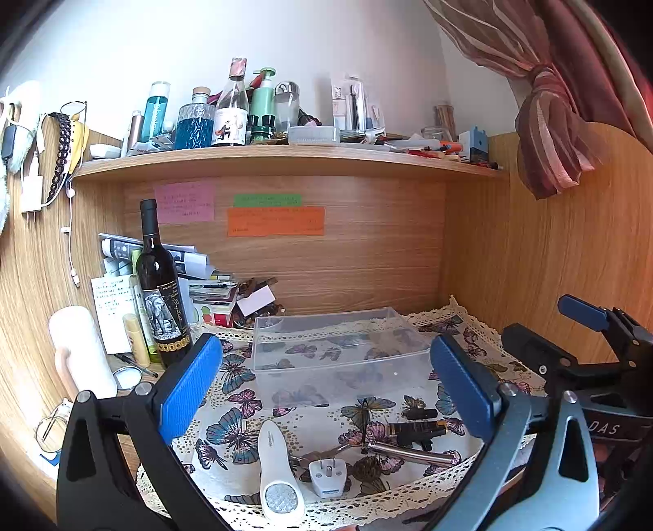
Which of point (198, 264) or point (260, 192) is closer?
point (198, 264)

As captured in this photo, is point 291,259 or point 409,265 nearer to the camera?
point 291,259

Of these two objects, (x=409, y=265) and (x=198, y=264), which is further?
(x=409, y=265)

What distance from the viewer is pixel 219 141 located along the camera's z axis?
11.64 inches

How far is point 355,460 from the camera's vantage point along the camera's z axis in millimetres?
219

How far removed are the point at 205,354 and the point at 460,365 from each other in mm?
101

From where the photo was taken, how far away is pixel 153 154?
9.87 inches

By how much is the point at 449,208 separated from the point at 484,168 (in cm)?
22.5

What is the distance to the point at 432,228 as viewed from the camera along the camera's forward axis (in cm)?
59.9

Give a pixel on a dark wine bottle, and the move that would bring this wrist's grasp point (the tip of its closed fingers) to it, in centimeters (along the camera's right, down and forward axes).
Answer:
(161, 290), offset (-24.9, 0.6, 18.8)

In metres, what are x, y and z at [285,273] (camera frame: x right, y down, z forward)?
(-0.091, 0.021, 0.554)

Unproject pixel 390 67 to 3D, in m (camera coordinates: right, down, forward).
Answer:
(0.167, -0.513, 0.492)

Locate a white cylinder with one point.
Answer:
(82, 351)

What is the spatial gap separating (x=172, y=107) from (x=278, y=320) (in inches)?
20.98

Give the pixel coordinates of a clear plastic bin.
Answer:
[339, 353]

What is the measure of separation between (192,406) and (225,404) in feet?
0.93

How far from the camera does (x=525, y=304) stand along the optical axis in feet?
1.15

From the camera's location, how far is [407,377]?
13.15 inches

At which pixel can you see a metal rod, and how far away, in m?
(410, 452), 0.214 m

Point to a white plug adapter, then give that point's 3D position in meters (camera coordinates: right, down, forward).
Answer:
(327, 476), at (0.001, 0.205, 0.178)

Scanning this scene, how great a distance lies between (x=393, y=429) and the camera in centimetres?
25.6

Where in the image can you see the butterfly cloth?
(237, 429)

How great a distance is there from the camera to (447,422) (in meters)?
0.26
